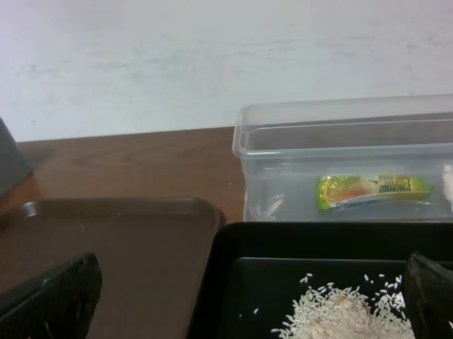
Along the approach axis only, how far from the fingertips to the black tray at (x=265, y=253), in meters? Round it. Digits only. 0.18
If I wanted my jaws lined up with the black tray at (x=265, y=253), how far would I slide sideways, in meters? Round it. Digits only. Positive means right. 0.02
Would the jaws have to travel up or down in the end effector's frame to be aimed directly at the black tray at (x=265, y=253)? down
